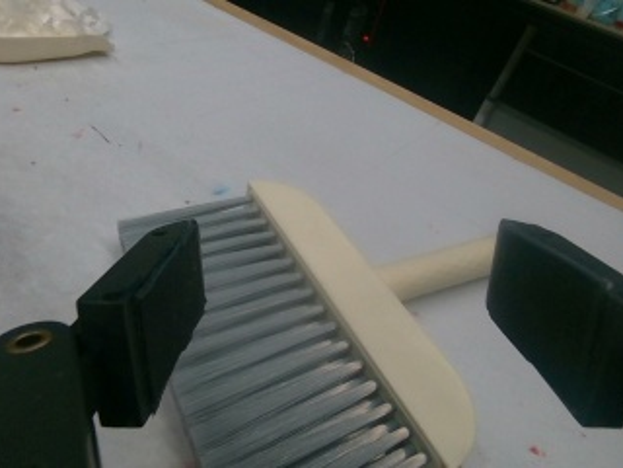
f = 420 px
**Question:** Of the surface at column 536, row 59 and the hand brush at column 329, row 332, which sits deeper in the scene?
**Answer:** surface at column 536, row 59

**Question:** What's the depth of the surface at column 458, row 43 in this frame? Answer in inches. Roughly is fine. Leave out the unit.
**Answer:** 61

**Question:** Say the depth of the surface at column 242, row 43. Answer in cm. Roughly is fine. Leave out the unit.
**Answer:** 45

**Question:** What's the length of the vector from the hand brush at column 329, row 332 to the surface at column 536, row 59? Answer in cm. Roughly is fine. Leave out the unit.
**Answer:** 155

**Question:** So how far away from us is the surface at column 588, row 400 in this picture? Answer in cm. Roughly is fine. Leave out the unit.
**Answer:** 7

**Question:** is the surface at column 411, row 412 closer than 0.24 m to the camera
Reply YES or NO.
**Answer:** YES

